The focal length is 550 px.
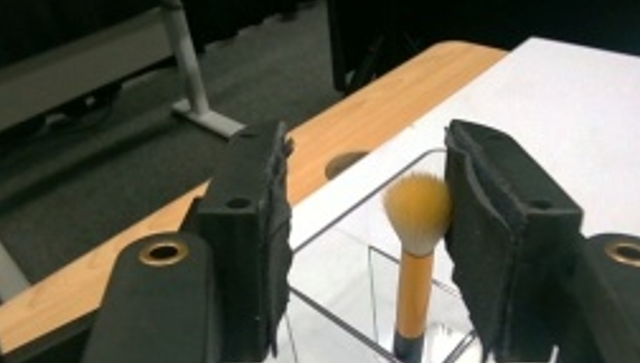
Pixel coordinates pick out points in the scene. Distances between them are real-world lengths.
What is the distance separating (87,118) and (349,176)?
6.232ft

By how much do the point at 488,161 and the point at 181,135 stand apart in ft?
6.038

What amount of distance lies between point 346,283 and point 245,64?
217.8 cm

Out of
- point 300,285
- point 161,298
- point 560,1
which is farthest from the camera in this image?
point 560,1

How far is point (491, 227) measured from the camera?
0.088 meters

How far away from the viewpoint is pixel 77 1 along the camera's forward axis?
1.581 metres

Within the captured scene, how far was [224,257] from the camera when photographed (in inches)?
3.21

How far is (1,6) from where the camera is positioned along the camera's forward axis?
1437mm

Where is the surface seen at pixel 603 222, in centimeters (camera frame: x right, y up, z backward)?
(16.5, -2.4, -31.7)

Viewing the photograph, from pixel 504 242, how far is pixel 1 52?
5.510 ft

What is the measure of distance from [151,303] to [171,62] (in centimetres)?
236.3

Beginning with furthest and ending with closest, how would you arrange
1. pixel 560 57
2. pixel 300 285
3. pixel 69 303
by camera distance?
pixel 560 57
pixel 69 303
pixel 300 285

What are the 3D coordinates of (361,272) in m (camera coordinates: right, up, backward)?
(0.015, -0.033, -0.200)

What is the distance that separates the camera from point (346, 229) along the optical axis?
0.190m

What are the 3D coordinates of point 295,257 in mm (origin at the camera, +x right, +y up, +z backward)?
(-8, -24, -174)

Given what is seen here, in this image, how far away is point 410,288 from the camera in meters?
0.139

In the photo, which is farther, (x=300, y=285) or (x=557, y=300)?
(x=300, y=285)

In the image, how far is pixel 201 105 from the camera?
6.050 ft

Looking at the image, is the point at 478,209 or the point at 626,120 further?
the point at 626,120

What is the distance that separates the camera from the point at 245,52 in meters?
2.396

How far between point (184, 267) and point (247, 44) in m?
2.494

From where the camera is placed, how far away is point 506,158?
95mm

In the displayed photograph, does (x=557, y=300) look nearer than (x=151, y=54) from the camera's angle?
Yes
